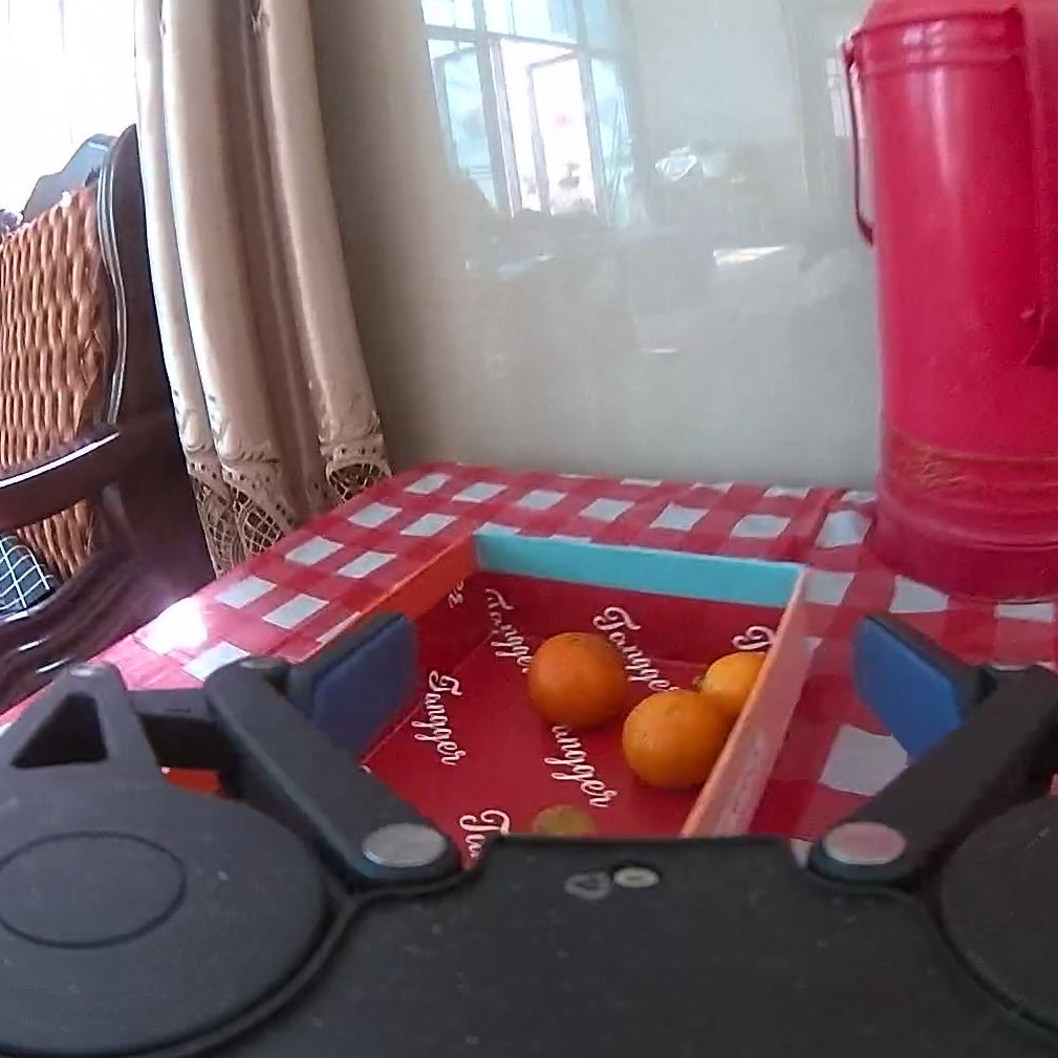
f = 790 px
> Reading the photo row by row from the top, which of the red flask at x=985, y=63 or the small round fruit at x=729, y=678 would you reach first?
the red flask
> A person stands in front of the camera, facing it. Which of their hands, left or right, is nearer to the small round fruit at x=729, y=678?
left
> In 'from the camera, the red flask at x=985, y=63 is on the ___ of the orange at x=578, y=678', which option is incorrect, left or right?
left
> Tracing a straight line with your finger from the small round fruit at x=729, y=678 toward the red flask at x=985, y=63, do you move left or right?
right
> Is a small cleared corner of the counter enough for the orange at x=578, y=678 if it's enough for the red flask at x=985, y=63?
yes
